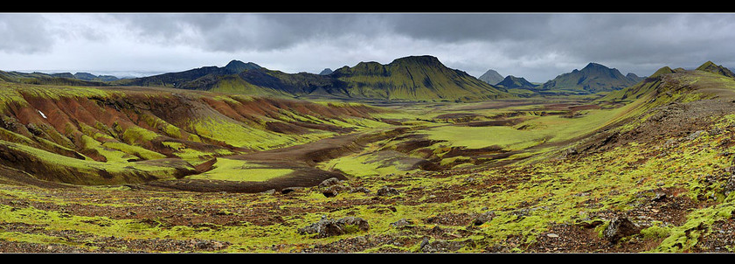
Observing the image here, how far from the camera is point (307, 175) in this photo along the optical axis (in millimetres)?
69978

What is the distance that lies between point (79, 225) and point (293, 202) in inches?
758

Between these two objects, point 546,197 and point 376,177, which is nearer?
point 546,197

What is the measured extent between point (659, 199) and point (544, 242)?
630cm

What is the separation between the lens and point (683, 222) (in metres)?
13.0

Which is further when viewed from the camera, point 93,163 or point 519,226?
point 93,163

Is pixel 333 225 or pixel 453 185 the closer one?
pixel 333 225

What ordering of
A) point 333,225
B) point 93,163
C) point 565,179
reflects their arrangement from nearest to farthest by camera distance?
point 333,225 → point 565,179 → point 93,163

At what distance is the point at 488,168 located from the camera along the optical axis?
55.2 m

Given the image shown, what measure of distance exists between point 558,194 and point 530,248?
13.0 meters

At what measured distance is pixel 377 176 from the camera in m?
69.3

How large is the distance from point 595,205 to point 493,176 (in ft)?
82.4

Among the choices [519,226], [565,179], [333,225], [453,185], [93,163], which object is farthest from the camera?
[93,163]

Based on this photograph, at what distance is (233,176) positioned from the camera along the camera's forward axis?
67251 mm

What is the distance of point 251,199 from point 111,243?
915 inches

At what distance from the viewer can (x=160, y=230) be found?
2454cm

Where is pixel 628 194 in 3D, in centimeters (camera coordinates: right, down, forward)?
(1343, 325, 1887)

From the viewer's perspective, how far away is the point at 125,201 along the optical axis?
36.2 metres

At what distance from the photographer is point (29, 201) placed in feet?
95.0

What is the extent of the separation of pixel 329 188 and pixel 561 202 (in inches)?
1116

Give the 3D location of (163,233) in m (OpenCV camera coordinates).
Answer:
(-14.32, 7.14, 23.71)

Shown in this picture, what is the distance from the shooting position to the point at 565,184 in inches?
1171

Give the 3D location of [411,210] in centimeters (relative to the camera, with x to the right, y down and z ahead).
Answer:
(363, 666, 2994)
